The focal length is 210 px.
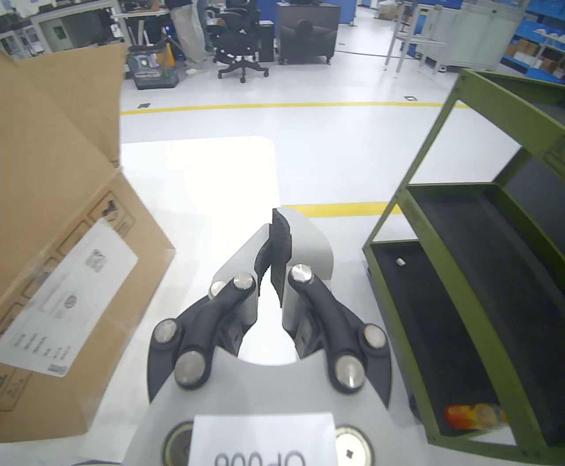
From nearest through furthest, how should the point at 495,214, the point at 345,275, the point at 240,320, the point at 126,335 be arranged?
the point at 240,320 → the point at 126,335 → the point at 495,214 → the point at 345,275

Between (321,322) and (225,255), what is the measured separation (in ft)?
0.907

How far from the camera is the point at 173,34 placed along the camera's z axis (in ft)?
8.132

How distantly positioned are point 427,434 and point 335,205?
1.000 meters

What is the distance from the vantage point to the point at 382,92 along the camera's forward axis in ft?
7.232

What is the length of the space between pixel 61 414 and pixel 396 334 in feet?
2.651

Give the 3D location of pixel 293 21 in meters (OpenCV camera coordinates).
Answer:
(0.280, -2.463, 2.410)

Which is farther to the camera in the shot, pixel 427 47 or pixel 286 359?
pixel 427 47

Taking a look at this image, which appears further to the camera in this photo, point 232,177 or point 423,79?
point 423,79

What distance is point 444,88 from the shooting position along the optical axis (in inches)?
90.16

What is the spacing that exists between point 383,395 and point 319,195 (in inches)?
50.40

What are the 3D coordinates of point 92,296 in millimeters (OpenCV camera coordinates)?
(-179, 72, 208)

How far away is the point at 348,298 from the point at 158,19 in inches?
132.58

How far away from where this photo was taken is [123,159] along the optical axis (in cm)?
49.8

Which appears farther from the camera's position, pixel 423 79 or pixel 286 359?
pixel 423 79

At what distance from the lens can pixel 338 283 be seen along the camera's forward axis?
0.939m

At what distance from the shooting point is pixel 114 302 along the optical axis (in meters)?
0.233

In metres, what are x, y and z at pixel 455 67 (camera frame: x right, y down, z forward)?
(2.645, -2.259, 2.707)

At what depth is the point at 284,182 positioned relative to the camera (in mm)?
1369

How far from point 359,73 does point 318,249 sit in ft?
10.786

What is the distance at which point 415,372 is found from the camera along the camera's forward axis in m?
0.593

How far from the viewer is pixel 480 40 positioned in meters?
2.275

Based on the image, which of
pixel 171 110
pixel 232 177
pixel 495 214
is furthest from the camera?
pixel 171 110
